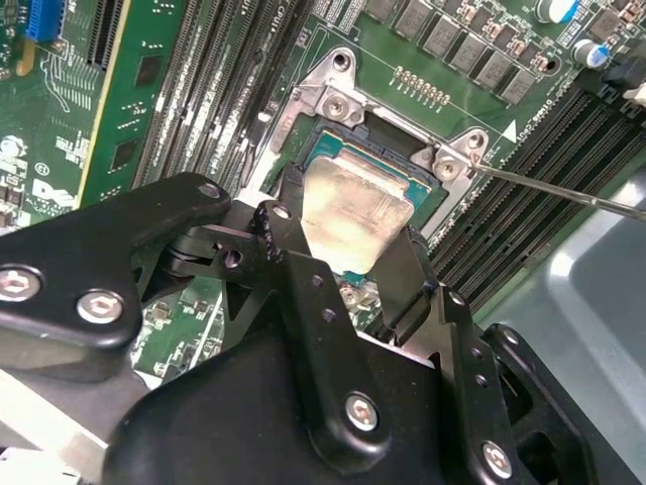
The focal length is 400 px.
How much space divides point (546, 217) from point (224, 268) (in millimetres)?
131

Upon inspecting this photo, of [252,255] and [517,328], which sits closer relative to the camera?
[252,255]

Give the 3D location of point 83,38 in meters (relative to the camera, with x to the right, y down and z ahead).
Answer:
(-0.076, -0.065, 0.127)

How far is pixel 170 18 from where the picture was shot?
11.3cm

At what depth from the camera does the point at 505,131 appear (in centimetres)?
14.2

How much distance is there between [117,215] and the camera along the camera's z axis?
8.0 cm

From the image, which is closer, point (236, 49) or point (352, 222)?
point (236, 49)

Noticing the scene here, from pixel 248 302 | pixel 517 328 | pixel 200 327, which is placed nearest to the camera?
pixel 248 302

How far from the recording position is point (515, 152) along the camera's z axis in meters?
0.15

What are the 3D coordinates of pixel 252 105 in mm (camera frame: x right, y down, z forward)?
(-23, -46, 137)

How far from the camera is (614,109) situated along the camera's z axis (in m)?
0.14

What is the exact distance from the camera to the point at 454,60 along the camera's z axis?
0.12m

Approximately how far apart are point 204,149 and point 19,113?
0.216 ft

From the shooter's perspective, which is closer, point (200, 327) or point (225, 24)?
point (225, 24)

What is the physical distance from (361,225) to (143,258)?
86 mm

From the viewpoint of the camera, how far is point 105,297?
62 mm

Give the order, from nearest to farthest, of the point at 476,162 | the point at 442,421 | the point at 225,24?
1. the point at 442,421
2. the point at 225,24
3. the point at 476,162

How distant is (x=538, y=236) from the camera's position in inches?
6.54

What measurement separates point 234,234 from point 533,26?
0.367ft

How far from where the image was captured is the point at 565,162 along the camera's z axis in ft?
0.48

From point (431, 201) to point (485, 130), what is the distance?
0.03m

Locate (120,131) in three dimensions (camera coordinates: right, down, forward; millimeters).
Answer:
(-61, -33, 121)
